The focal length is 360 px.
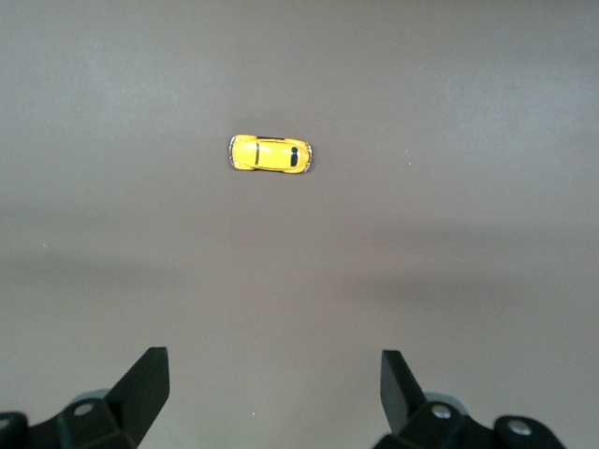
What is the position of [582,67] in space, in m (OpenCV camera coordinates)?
(0.383, -0.216, 0.490)

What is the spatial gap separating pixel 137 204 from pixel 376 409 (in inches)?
19.99

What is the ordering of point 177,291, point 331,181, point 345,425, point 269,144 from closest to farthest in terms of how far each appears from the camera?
point 269,144 → point 331,181 → point 177,291 → point 345,425

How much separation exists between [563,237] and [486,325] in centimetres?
17.8

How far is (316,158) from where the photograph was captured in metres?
0.52

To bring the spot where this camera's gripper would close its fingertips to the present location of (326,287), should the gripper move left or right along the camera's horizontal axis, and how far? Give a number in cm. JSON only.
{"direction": "right", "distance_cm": 4.8}

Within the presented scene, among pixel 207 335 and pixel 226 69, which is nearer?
pixel 226 69

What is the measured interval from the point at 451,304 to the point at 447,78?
335 mm

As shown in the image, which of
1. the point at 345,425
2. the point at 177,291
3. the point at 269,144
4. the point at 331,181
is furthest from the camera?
the point at 345,425

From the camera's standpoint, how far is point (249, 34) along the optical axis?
482mm

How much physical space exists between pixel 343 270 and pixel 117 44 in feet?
1.47

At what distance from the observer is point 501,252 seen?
54.6 centimetres

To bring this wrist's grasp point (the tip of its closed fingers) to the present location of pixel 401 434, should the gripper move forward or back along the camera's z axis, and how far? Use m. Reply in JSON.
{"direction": "back", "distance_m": 0.068}

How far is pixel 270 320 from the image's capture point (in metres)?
0.57

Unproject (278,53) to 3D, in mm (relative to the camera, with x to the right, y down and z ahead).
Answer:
(-32, -233, 487)

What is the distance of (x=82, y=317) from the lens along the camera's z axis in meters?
0.57

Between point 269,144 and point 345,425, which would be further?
point 345,425

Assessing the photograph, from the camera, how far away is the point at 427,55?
1.598 ft

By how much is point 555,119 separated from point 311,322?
46.2cm

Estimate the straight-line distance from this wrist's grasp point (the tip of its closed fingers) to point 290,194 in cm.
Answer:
38.1

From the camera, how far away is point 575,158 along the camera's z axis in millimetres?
516

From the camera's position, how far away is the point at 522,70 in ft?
1.61

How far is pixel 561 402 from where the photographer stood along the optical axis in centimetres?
60.1

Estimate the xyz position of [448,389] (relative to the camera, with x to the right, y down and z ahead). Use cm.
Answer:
(24.4, 27.2, 59.7)

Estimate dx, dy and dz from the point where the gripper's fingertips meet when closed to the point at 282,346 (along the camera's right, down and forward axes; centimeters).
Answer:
(-2.1, 13.4, 41.8)

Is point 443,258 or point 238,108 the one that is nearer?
point 238,108
